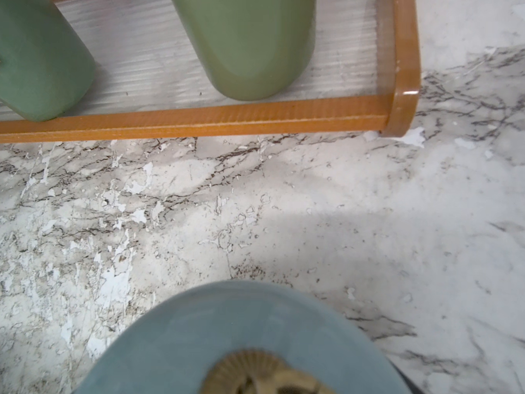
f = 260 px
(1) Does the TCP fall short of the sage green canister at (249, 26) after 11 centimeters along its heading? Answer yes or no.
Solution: No
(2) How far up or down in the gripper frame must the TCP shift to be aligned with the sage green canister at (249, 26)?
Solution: 10.8 centimeters up
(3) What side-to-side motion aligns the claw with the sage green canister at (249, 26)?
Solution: 0.3 centimeters to the right
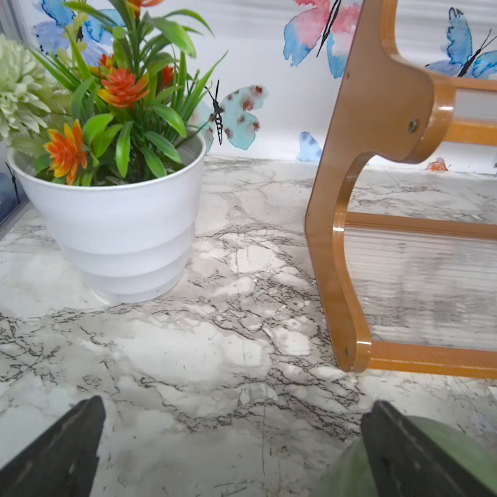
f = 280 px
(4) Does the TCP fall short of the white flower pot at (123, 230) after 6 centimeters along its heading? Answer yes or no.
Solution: Yes
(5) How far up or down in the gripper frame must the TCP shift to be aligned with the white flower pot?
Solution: 2.0 centimeters up
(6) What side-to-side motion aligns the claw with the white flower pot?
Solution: 6.8 centimeters to the left
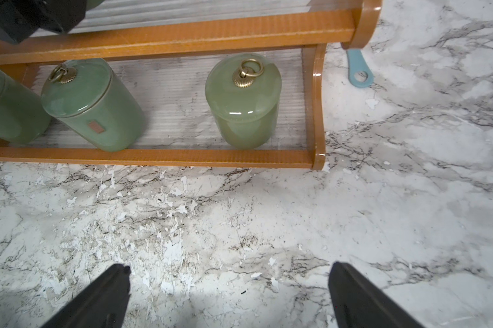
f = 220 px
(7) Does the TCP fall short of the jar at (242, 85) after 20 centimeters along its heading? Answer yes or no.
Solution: No
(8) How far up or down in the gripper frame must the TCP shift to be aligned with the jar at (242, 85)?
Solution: 5.0 centimeters up
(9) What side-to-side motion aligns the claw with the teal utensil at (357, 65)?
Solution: 18.5 centimeters to the right
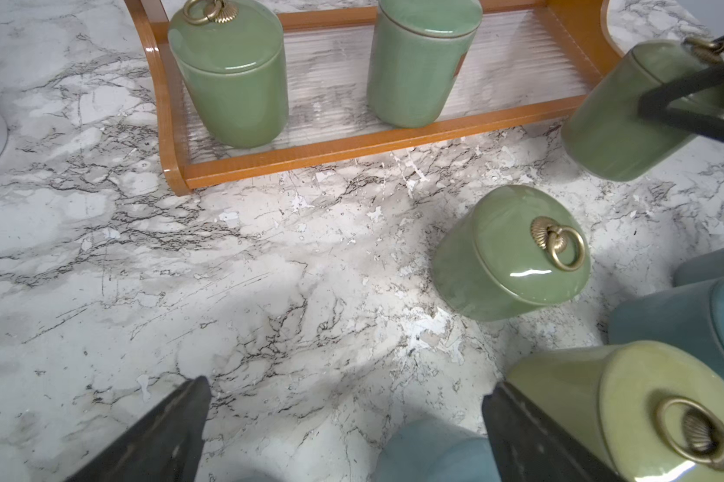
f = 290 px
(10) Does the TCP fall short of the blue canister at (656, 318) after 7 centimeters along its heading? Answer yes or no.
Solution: Yes
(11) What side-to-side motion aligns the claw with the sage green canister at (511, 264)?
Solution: 9.4 centimeters to the right
